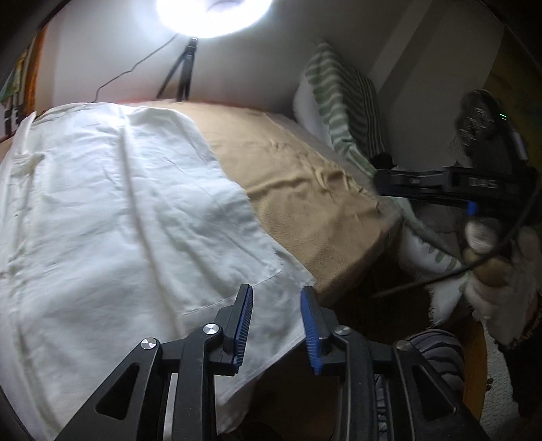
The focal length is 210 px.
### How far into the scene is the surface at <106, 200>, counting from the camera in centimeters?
17.5

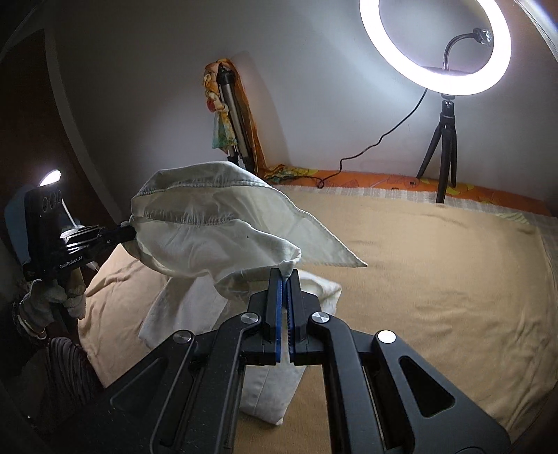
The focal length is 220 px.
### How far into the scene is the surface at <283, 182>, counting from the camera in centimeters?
52.5

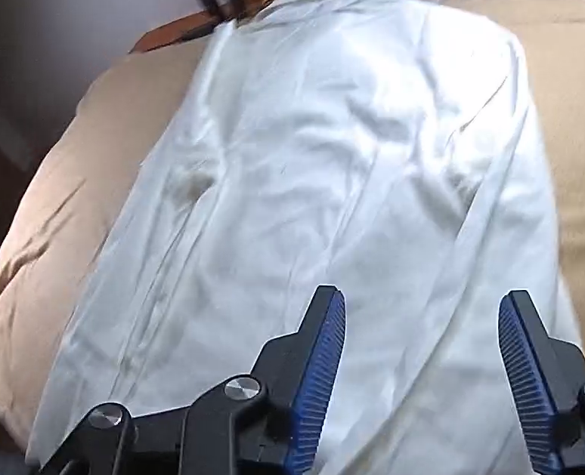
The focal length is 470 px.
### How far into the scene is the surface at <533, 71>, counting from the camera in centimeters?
30.9

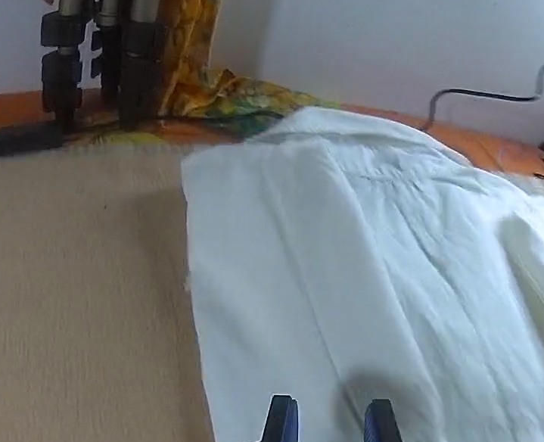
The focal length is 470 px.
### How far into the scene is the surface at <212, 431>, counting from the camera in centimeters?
15.7

